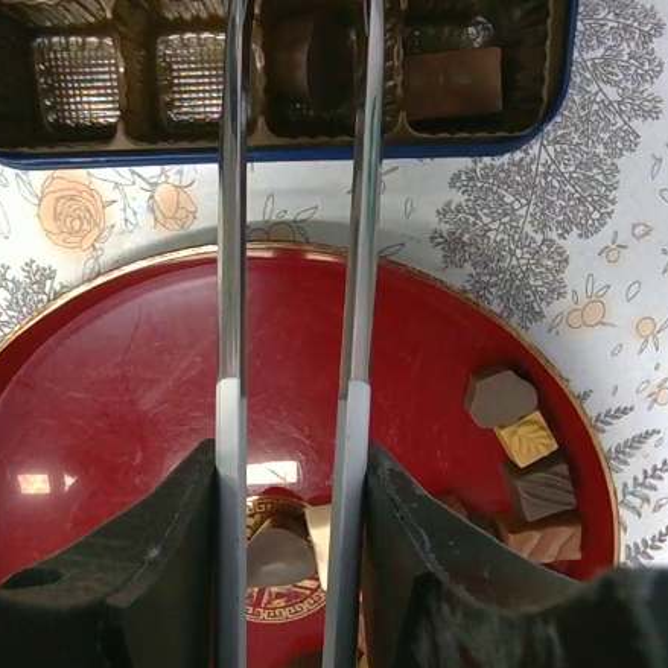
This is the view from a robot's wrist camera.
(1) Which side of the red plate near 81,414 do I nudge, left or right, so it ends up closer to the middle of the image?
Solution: left
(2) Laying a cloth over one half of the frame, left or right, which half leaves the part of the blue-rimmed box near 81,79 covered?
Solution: left
